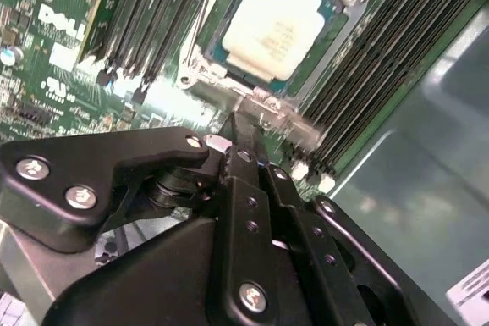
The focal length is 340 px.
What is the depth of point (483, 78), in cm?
16.2
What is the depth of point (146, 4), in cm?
17.3
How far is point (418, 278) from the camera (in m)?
0.14
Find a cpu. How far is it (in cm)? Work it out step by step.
Position in the image: (273, 26)
Endpoints: (238, 8), (309, 49)
Size in pixels = sqrt((309 - 238)^2 + (49 - 8)^2) = 82 px
True size: about 4.4 cm
Distance = focal length * true size / size in pixels = 340 * 4.4 / 82 = 18.2 cm
